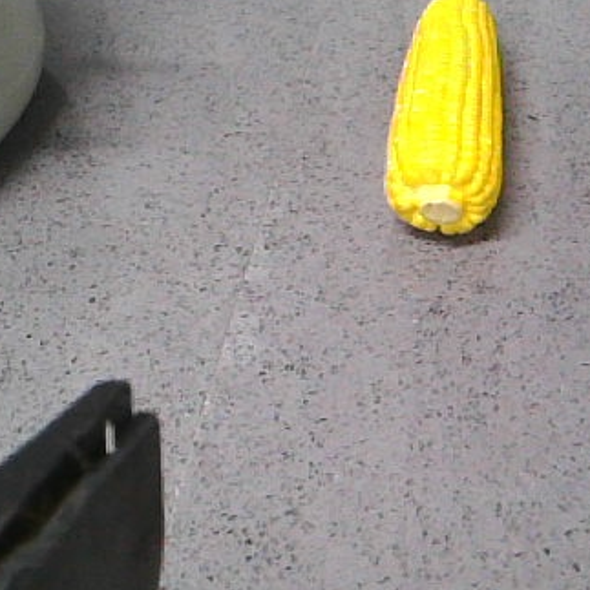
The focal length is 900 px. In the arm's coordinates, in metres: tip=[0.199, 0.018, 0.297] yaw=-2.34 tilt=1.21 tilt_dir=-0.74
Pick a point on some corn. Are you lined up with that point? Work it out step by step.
Corn: pixel (442, 181)
Going straight down, the gripper lands: below the picture
Gap right in the picture ≈ 0.012 m
Gap up in the picture ≈ 0.219 m
Picture right, in the arm's axes = (cos(yaw), sin(yaw)) = (cos(-2.34), sin(-2.34)) = (-0.696, -0.718)
Picture up, in the arm's axes = (-sin(yaw), cos(yaw)) = (0.718, -0.696)
Move = gap right × picture right + gap up × picture up = 0.012 × (-0.696, -0.718) + 0.219 × (0.718, -0.696) = (0.149, -0.161) m
Target = tip + move = (0.199, 0.018) + (0.149, -0.161) = (0.348, -0.143) m
Distance to move = √(0.149² + (-0.161)²) = 0.219 m
Lined up (within 0.02 m)? 0.219 ≥ 0.02, so no
